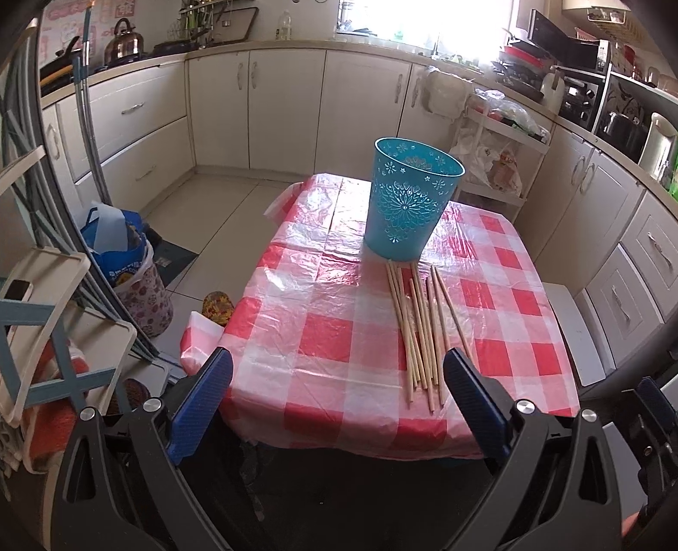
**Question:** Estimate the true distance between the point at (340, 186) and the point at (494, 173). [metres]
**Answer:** 0.864 metres

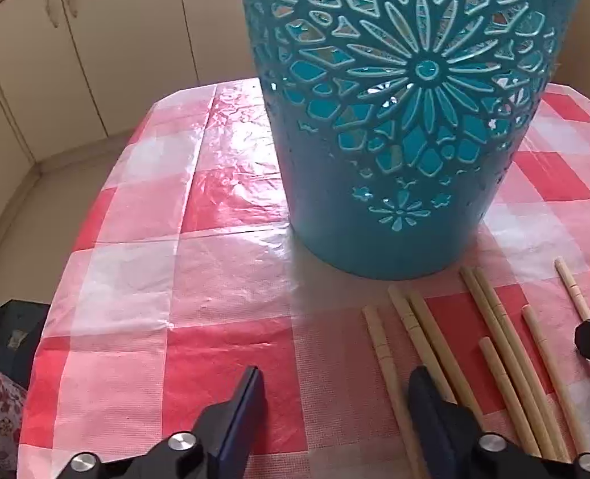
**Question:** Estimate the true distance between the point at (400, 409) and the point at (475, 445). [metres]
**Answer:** 0.049 metres

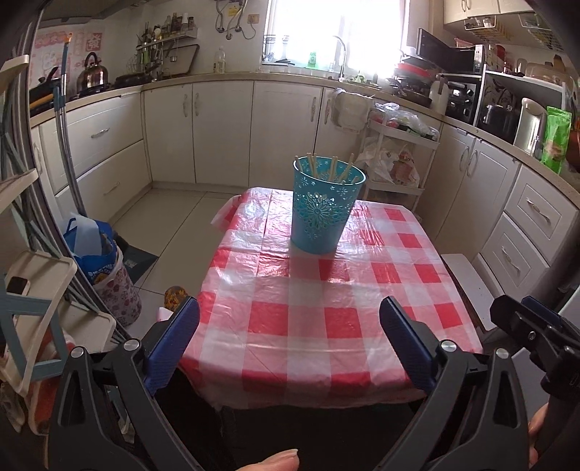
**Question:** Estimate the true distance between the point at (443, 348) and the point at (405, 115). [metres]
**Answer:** 1.068 metres

